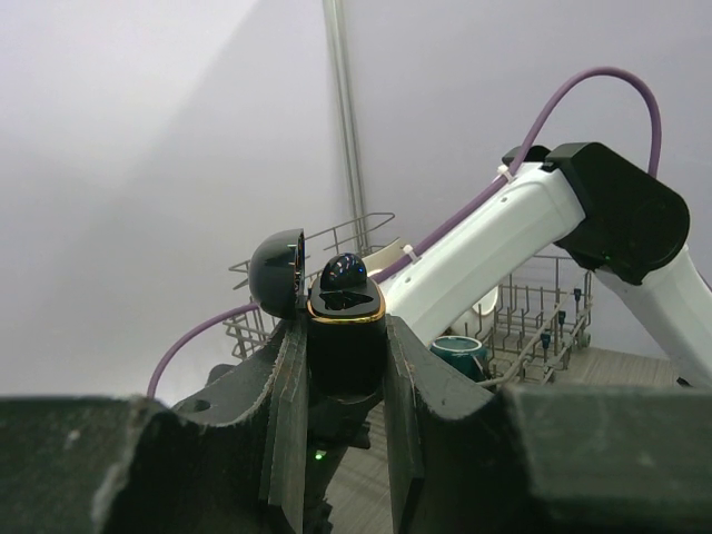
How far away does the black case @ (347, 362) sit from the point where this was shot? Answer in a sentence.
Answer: Relative to the camera, the black case @ (347, 362) sits at a depth of 12.2cm.
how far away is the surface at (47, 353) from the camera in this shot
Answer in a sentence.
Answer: From the lens, the surface at (47, 353) is about 64.2cm away.
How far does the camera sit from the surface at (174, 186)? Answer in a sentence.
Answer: The estimated depth of the surface at (174, 186) from the camera is 76.3cm.
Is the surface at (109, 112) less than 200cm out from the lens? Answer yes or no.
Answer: yes
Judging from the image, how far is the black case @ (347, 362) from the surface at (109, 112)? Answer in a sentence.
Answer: The segment joining the black case @ (347, 362) and the surface at (109, 112) has a length of 72.7cm.
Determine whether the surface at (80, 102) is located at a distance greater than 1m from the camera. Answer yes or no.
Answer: no
